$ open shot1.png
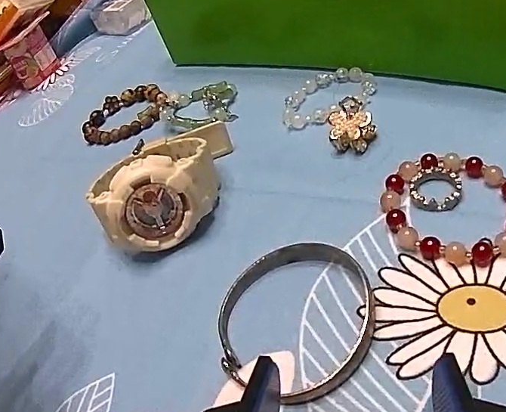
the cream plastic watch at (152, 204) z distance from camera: 19.7 cm
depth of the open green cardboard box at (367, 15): 22.5 cm
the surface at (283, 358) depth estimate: 15.4 cm
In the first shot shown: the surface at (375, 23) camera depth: 22.7 cm
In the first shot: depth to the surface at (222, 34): 29.9 cm
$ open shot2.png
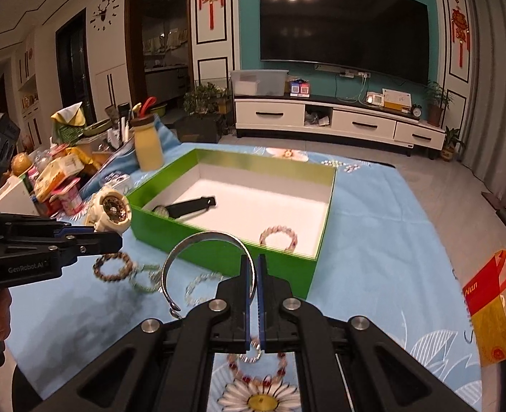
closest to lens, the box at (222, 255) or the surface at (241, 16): the box at (222, 255)
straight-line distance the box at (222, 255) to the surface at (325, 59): 203.8 cm
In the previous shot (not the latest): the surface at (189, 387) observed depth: 16.0 cm
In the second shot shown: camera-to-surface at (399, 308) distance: 20.5 cm
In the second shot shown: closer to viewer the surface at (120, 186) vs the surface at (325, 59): the surface at (120, 186)
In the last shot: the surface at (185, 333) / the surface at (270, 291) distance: 4.0 cm
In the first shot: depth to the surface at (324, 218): 19.1 cm
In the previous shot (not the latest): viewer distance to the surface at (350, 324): 15.4 cm
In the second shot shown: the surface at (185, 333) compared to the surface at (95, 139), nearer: the surface at (185, 333)
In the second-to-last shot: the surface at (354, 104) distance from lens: 21.9 cm
